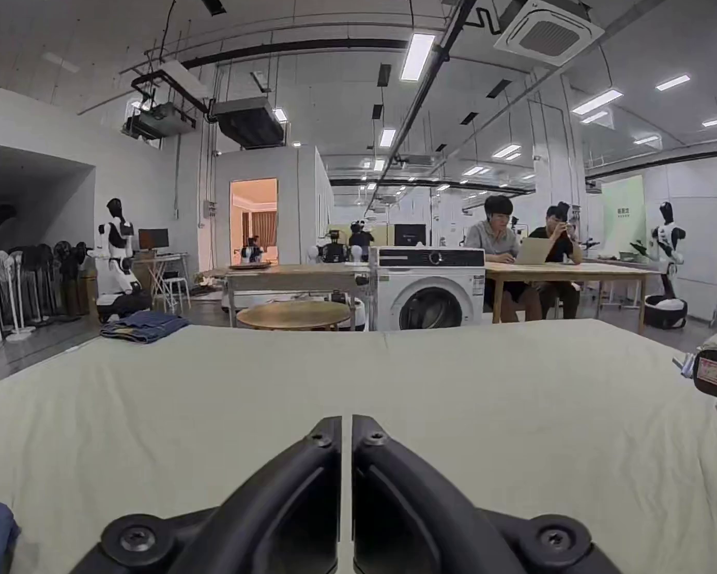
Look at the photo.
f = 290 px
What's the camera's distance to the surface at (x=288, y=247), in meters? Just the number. 6.23
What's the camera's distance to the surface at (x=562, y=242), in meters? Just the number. 2.15
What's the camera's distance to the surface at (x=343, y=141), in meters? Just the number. 8.04
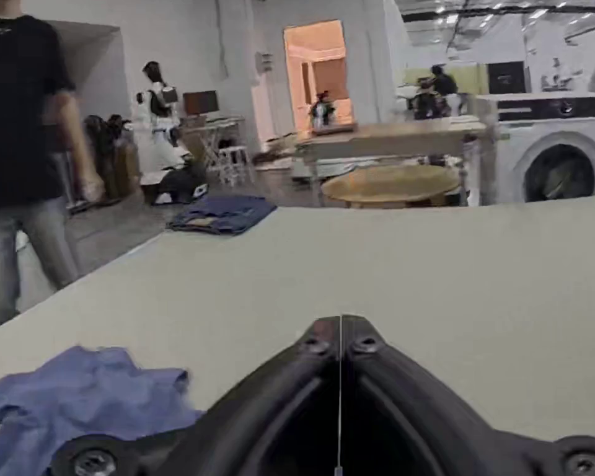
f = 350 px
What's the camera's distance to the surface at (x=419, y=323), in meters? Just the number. 0.49
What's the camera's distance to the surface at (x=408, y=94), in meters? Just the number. 5.61
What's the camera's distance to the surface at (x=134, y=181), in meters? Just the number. 4.51
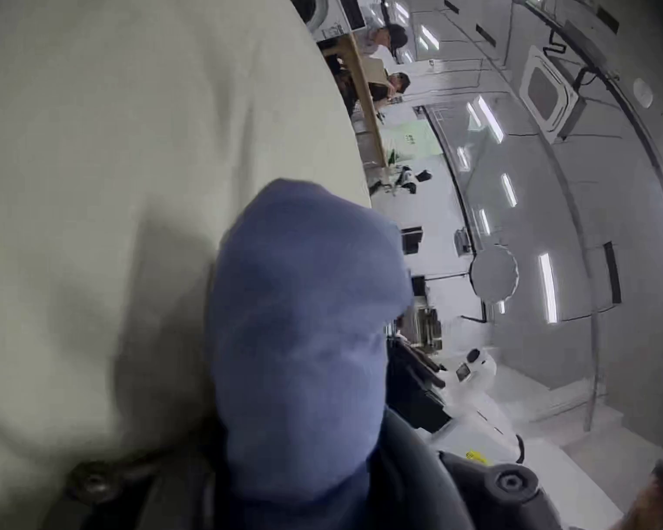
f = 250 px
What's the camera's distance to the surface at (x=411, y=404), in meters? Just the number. 0.18
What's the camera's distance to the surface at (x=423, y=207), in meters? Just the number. 5.86
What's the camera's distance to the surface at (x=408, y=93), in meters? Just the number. 5.51
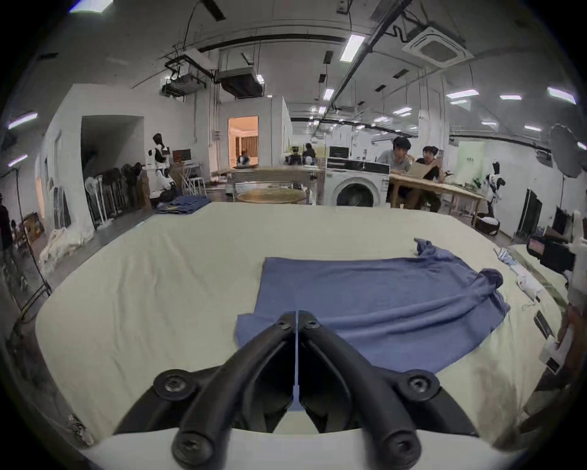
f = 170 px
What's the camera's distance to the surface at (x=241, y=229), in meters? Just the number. 0.63
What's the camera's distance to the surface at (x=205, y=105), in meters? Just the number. 4.20
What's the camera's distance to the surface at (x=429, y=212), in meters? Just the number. 0.99
